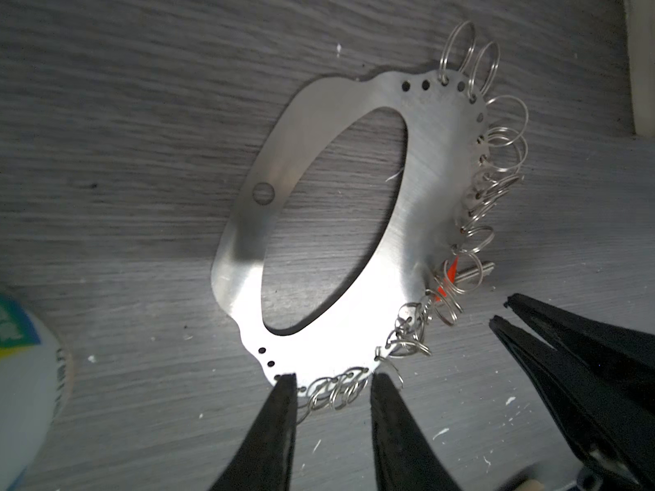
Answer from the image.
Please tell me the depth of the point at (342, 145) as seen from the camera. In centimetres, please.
Its depth is about 11.9 cm.
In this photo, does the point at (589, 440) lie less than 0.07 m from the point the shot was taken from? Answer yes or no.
no
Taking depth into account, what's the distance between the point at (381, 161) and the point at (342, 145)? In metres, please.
They're about 0.021 m apart.
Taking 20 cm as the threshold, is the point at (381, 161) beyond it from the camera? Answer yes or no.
no
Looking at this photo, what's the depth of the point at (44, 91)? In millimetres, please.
Roughly 84 mm.
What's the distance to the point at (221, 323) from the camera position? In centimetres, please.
I'd estimate 13.1 cm.
